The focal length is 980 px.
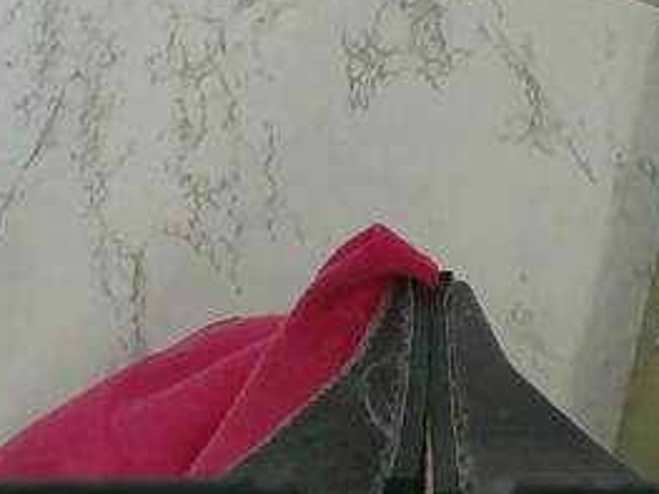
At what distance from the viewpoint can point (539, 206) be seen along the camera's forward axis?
541 mm

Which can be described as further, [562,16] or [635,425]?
[562,16]

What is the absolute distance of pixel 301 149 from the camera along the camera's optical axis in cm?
54.5

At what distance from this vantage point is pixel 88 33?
56.1cm

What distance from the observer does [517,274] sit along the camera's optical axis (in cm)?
52.9

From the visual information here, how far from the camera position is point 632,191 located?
54.7cm

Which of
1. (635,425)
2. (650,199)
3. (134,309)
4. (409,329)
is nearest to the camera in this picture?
(409,329)

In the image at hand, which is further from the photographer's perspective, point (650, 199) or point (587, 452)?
point (650, 199)

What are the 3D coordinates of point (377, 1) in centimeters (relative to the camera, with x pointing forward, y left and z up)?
(57.8, -2.9, 14.7)

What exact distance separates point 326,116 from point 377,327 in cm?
43.6

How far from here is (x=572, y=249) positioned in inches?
21.04

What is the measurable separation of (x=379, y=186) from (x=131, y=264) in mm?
136

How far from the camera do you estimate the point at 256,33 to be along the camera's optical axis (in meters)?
0.566

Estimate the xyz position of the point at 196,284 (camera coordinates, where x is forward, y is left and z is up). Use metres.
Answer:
(0.518, 0.067, -0.018)

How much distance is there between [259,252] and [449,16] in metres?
0.185

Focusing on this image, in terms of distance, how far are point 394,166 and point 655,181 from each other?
0.500 feet

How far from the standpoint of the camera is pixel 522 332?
0.518 metres

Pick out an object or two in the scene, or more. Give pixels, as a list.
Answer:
- t-shirt [224, 404]
